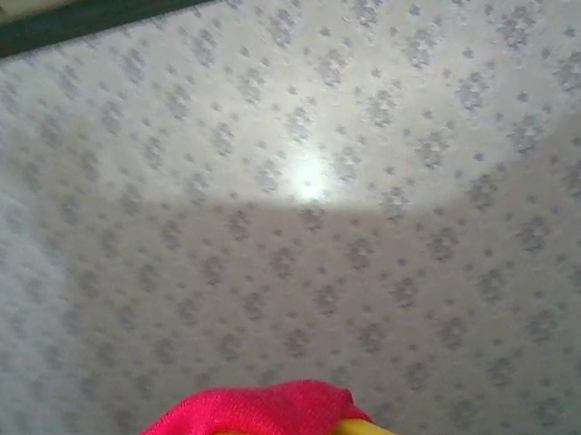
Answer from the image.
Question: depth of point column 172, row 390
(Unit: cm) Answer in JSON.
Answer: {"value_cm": 82.2}

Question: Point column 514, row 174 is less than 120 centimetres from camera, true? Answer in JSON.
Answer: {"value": true}

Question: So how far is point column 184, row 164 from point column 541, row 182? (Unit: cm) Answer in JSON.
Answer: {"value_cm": 49.7}

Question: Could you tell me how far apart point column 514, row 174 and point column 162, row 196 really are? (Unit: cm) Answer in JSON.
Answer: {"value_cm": 50.5}

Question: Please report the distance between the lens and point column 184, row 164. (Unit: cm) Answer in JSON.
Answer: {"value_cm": 74.7}

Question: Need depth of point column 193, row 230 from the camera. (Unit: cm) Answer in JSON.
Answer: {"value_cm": 76.1}

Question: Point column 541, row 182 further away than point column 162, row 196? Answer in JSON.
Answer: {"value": false}

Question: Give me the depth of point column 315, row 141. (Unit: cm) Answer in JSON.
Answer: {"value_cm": 69.2}

